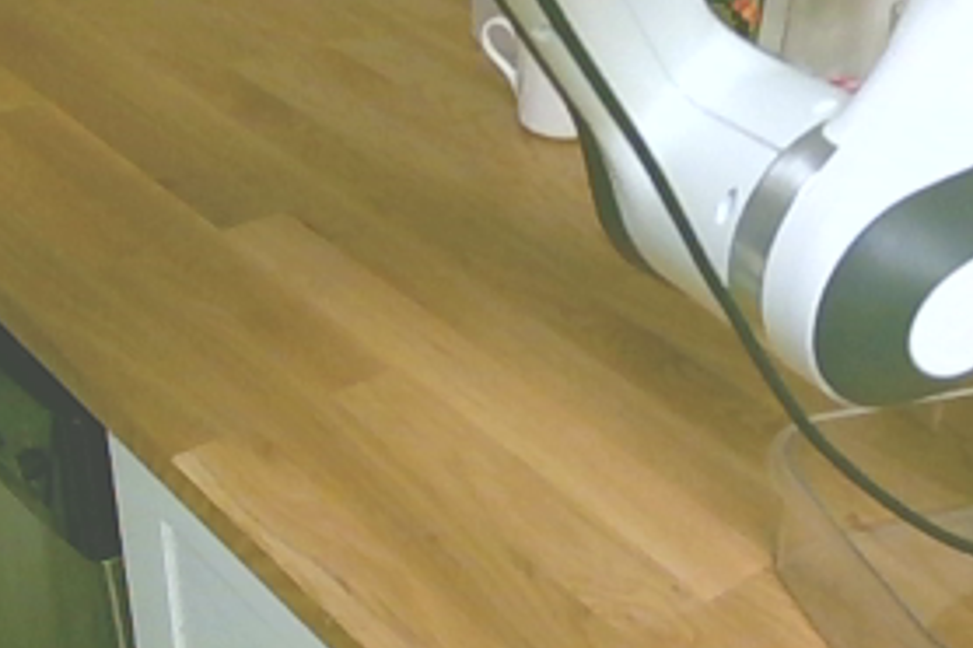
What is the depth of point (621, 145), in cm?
51.1
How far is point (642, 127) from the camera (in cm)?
50.7
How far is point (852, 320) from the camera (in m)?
0.441
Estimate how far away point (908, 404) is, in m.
0.468
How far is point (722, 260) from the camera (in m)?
0.481
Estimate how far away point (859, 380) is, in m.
0.456
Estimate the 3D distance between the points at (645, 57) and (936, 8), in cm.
10.2
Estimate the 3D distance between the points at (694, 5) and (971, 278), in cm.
14.3
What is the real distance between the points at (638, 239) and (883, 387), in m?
0.122
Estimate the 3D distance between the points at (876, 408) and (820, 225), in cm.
6.8
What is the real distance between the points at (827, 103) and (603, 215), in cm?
10.1
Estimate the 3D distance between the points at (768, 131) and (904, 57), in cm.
5.4
